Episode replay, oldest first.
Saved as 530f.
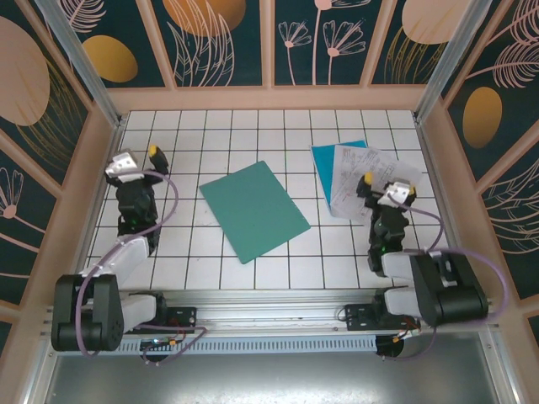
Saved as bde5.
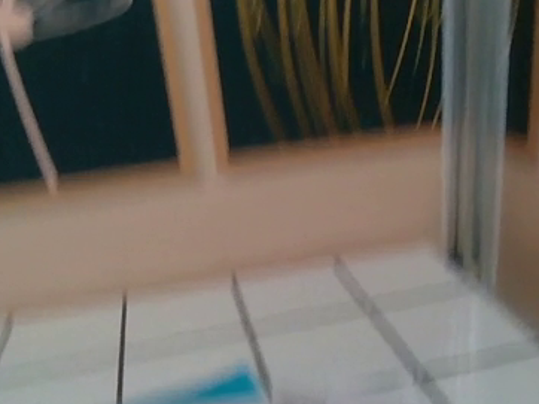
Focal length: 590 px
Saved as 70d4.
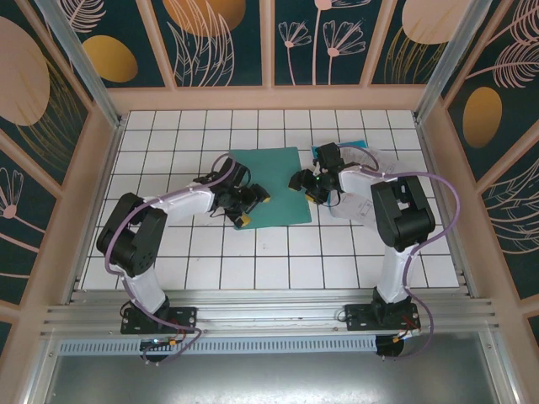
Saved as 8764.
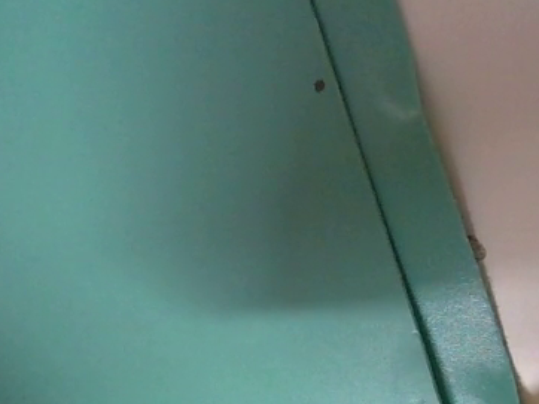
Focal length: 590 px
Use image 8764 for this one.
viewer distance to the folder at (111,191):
12.5 centimeters
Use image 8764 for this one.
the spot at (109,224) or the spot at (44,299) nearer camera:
The spot at (109,224)
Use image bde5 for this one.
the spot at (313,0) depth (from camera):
52.2 centimeters
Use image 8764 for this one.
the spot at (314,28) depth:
9.0 centimeters
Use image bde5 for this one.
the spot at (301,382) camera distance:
38.9 centimeters
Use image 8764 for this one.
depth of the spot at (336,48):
8.9 centimeters
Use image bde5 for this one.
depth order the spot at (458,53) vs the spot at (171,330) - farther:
The spot at (458,53)
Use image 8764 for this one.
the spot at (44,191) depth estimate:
13.9 centimeters
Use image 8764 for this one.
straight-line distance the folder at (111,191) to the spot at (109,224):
0.8 centimeters
